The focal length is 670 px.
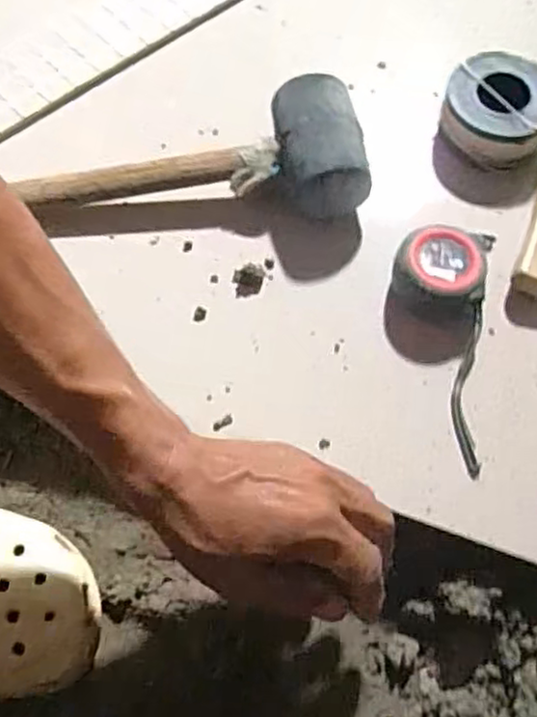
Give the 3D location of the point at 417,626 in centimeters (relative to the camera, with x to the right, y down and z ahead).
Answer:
(9.6, 17.2, 42.6)

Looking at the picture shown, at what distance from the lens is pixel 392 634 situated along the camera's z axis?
425 millimetres

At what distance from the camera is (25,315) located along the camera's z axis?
0.31 meters

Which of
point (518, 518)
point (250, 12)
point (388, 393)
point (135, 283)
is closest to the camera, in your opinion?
point (518, 518)

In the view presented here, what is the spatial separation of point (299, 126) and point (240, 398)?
0.19m

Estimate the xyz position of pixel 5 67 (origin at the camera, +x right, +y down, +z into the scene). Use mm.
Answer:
(-213, -237, 565)

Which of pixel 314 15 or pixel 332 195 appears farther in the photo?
pixel 314 15

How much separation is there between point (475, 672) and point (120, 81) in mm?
569

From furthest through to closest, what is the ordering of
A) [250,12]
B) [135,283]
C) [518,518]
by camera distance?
[250,12], [135,283], [518,518]

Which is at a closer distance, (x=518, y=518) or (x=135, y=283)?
(x=518, y=518)

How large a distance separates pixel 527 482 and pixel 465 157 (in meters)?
0.25

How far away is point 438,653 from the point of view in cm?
41.8

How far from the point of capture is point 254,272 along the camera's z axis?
48.1cm

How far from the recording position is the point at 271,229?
497 mm

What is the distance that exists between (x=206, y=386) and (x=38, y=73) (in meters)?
0.31

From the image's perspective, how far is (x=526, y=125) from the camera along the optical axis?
481 mm

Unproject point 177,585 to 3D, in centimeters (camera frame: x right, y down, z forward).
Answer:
(-5.8, 14.7, 44.1)

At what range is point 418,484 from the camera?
415 mm

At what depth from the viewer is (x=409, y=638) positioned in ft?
1.39

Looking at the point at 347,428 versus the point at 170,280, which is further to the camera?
the point at 170,280

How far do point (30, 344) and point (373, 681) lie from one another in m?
0.29

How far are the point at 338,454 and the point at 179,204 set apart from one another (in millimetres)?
223

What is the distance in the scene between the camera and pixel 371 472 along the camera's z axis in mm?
420
